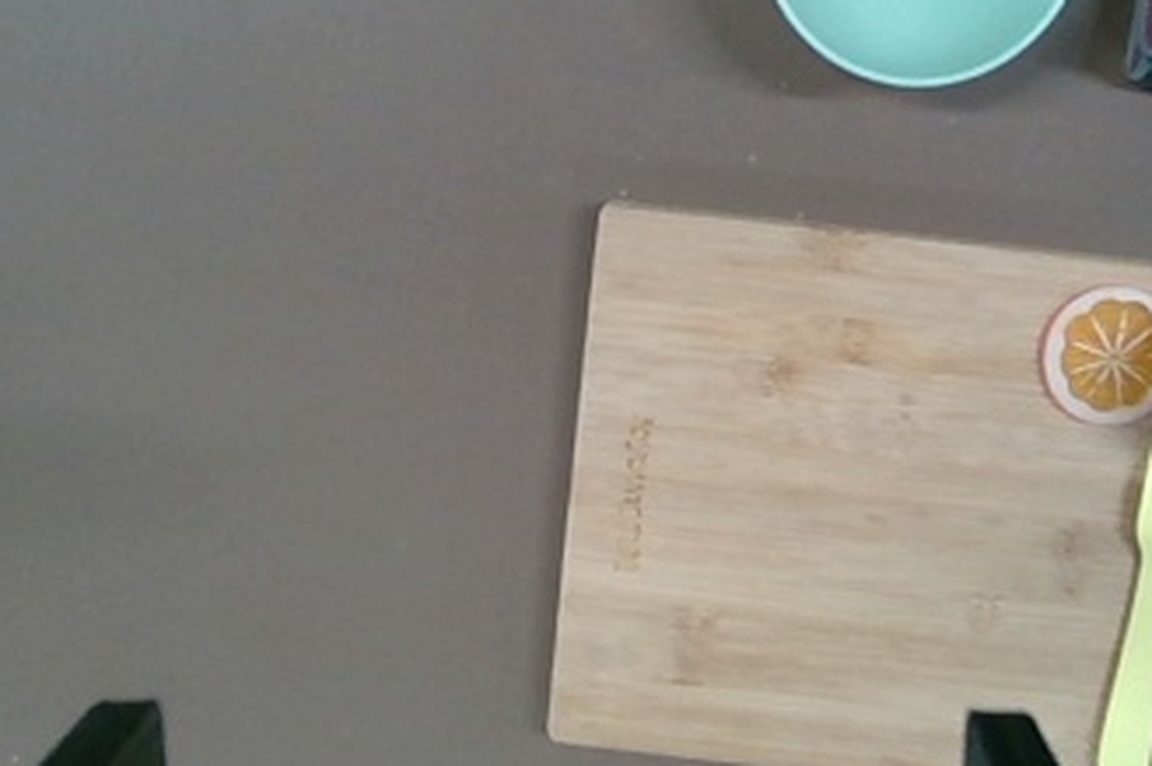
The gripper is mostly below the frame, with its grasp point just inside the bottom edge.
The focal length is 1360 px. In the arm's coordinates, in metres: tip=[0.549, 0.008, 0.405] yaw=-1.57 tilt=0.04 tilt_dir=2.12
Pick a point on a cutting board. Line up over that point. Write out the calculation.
Cutting board: at (849, 540)
Spot straight below the gripper: (666, 263)
Offset right in the picture ≈ 0.075 m
Offset up in the picture ≈ -0.119 m
Picture right, in the arm's axes = (cos(yaw), sin(yaw)) = (cos(-1.57), sin(-1.57)) = (0.001, -1.000)
Picture up, in the arm's axes = (-sin(yaw), cos(yaw)) = (1.000, 0.001)
Move = offset right × picture right + offset up × picture up = 0.075 × (0.001, -1.000) + (-0.119) × (1.000, 0.001) = (-0.119, -0.075) m
Target = tip + move = (0.549, 0.008) + (-0.119, -0.075) = (0.430, -0.067) m
Length of the move = √((-0.119)² + (-0.075)²) = 0.141 m
Already lined up (within 0.02 m)? 0.141 ≥ 0.02, so no
